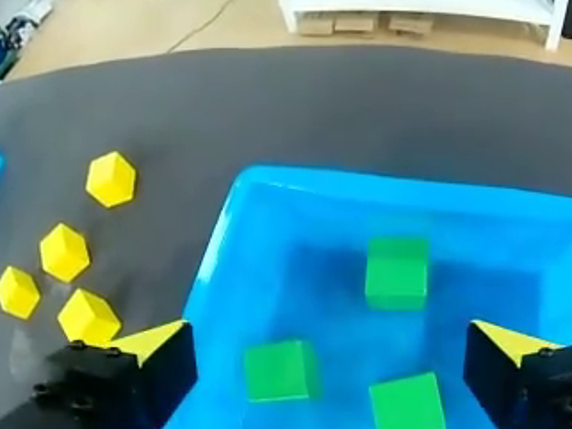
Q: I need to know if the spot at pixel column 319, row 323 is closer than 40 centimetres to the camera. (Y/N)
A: Y.
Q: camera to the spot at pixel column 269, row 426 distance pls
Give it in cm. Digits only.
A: 18.5
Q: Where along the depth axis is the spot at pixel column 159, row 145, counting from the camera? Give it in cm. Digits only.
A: 32.1
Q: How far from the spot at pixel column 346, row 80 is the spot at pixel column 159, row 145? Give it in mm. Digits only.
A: 171
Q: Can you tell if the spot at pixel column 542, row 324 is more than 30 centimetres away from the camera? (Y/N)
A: N.
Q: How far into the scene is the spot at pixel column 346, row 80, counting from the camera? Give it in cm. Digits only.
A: 28.8
